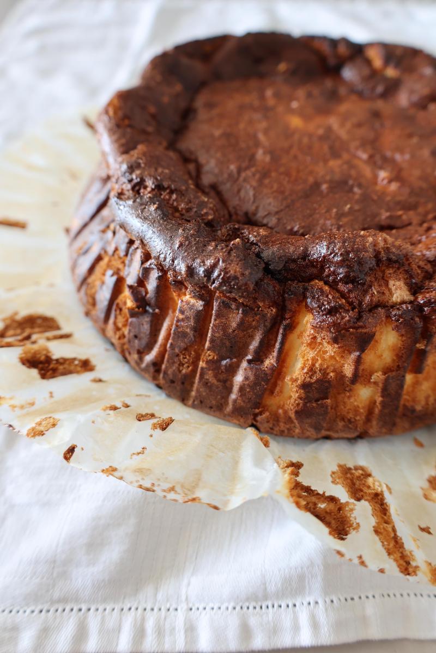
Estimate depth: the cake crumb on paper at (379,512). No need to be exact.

roughly 13 inches

